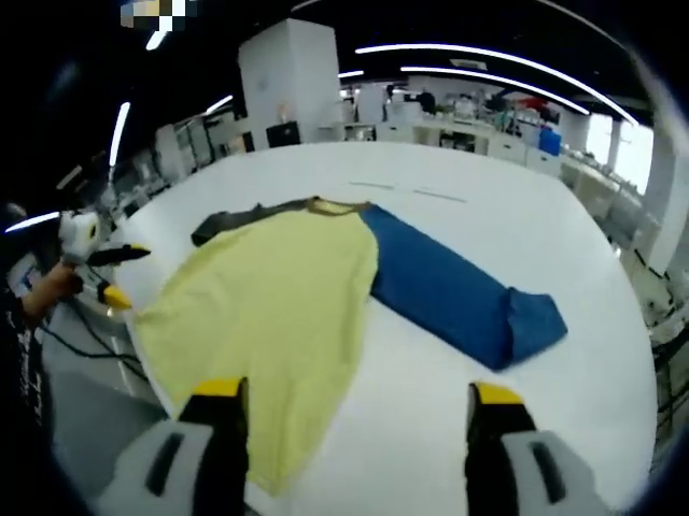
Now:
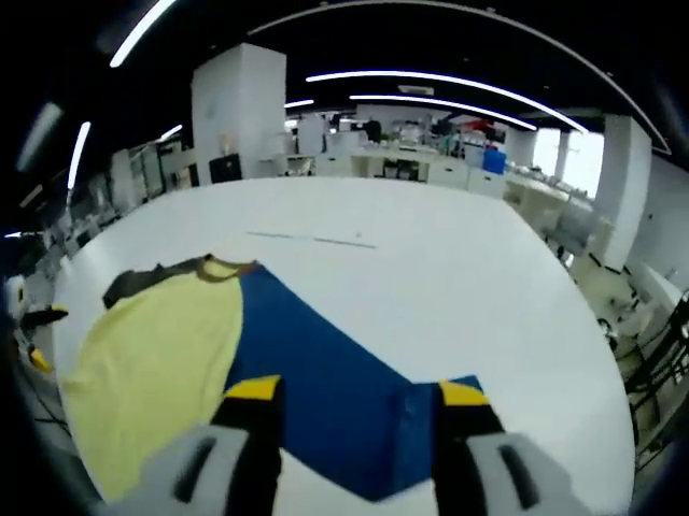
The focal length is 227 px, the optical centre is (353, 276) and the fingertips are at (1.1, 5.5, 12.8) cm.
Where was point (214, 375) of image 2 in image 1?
[363, 279]
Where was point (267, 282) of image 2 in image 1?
[386, 217]
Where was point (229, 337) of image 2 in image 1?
[367, 253]
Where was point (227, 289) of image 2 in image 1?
[350, 221]
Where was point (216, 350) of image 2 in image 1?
[358, 262]
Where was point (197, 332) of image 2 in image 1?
[328, 252]
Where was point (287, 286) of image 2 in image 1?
[405, 221]
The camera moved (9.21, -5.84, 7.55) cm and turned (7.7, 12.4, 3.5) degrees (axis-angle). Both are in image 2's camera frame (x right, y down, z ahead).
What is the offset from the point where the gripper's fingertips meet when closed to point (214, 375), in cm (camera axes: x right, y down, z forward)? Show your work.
Same point in image 1: (363, 279)
Lens distortion: too large to triangulate
Depth ≈ 17.5 cm
Right of the camera ≈ -13.6 cm
Down from the camera ≈ 9.7 cm
Offset = (right, down, depth) − fingertips = (-13.6, 9.7, 17.5) − (1.1, 5.5, 12.8) = (-14.7, 4.2, 4.7) cm
Between the fingers? no
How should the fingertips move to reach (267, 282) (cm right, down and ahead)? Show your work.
Same point in image 1: (386, 217)
Lens distortion: too large to triangulate
Depth ≈ 31.2 cm
Right of the camera ≈ -12.5 cm
Down from the camera ≈ 0.8 cm
Offset = (right, down, depth) − fingertips = (-12.5, 0.8, 31.2) − (1.1, 5.5, 12.8) = (-13.6, -4.7, 18.4) cm
Between the fingers? no
